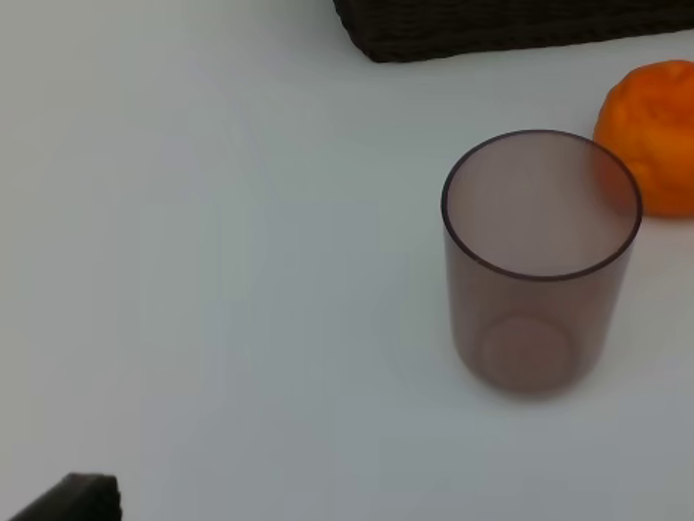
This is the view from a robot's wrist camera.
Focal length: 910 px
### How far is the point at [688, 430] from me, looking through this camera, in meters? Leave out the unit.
0.377

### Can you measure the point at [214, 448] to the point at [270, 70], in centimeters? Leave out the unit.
23.0

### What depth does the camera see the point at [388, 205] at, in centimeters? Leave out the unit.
46.0

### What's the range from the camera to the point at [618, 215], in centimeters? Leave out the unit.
33.5

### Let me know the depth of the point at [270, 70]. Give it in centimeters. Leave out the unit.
52.3

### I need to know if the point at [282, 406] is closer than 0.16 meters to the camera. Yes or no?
No

